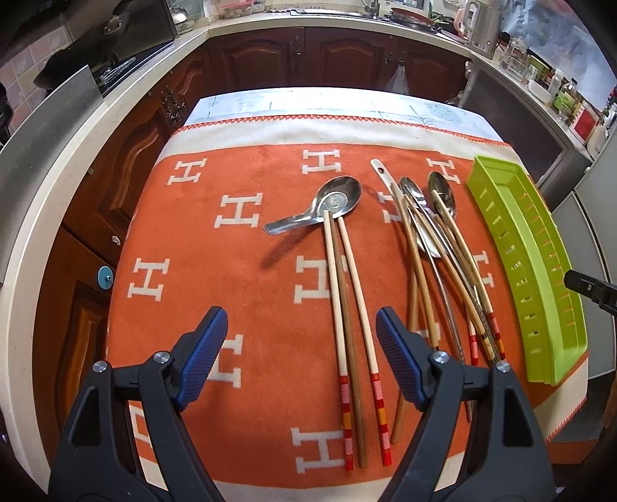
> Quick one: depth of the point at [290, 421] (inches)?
5.8 in.
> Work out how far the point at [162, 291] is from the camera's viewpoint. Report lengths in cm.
19.7 cm.
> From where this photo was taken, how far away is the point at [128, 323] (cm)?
17.9 cm.
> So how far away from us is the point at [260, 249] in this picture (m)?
0.220 m.
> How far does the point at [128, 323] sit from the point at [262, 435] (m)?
0.163 m.
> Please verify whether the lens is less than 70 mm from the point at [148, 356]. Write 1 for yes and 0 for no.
0
